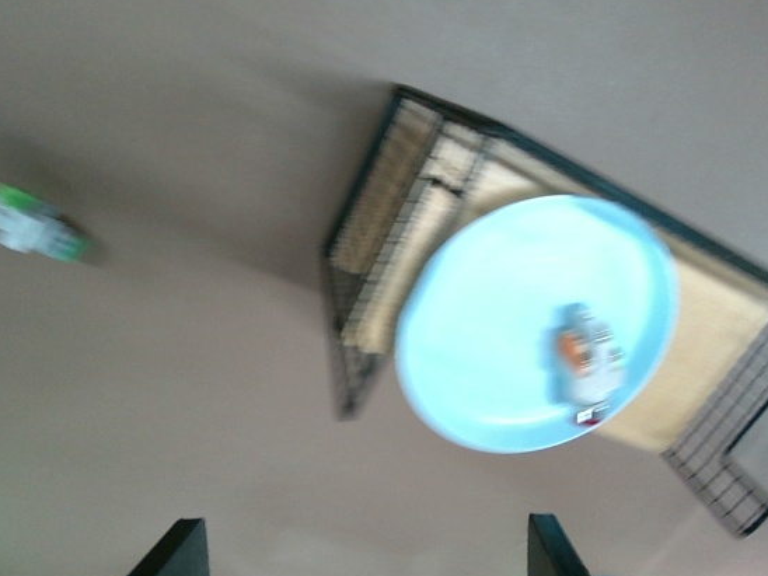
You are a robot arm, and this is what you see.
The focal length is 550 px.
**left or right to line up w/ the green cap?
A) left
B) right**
A)

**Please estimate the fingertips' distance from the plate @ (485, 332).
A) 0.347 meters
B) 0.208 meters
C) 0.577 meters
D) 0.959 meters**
B)

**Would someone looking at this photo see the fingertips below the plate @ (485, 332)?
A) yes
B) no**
A)

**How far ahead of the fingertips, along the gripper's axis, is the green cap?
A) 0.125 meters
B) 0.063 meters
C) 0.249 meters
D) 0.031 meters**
C)

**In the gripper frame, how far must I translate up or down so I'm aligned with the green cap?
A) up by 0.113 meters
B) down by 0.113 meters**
A)

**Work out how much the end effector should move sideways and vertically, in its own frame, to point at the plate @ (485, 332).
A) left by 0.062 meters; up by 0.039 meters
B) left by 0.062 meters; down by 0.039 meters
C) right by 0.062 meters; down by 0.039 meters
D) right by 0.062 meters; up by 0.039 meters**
D)

